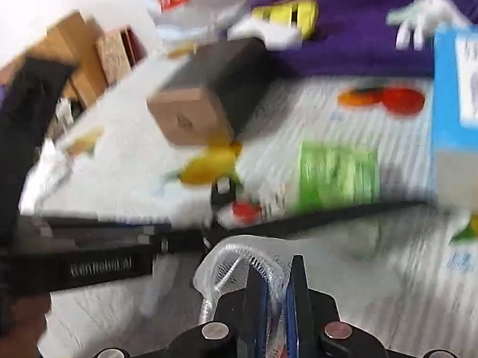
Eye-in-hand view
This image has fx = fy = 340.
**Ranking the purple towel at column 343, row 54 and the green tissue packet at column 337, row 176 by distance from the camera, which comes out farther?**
The purple towel is the farther one.

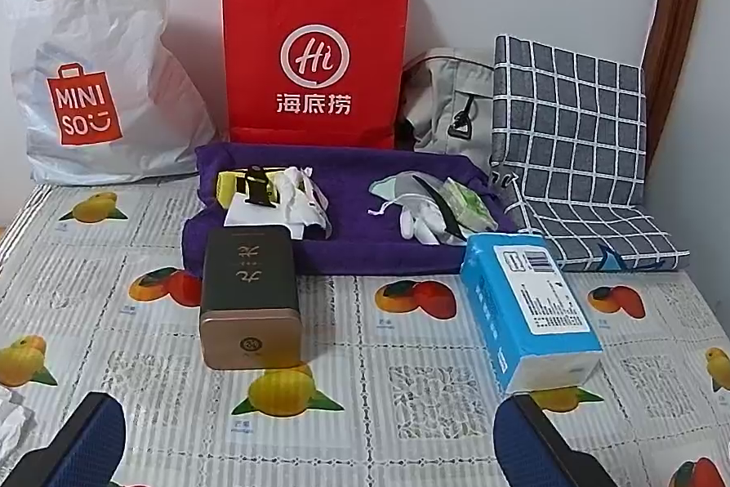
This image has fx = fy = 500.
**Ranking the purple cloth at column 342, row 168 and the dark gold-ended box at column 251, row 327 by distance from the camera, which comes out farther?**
The purple cloth is the farther one.

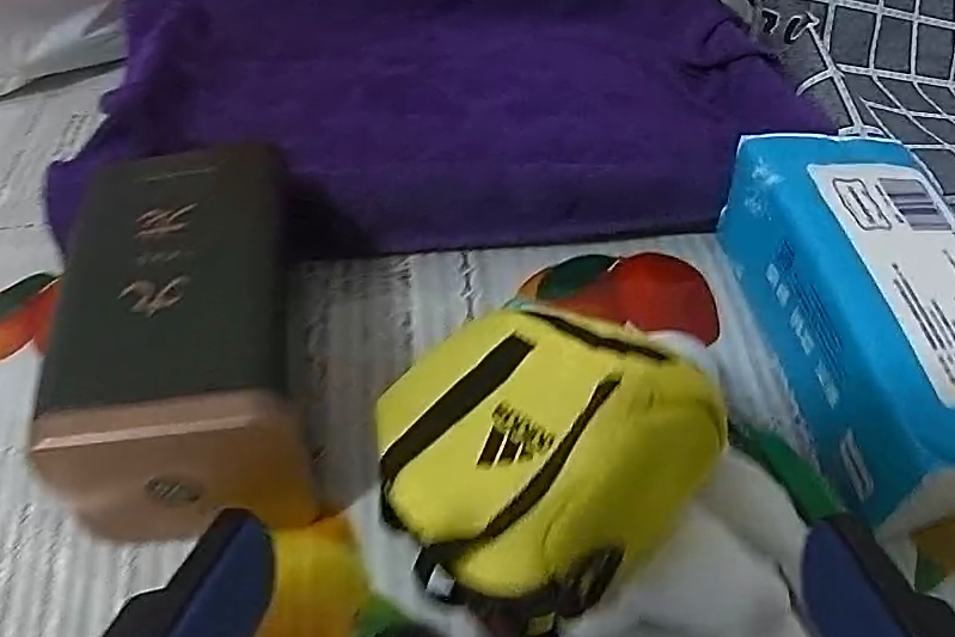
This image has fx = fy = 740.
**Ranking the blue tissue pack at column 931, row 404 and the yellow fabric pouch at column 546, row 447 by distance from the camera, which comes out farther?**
The blue tissue pack is the farther one.

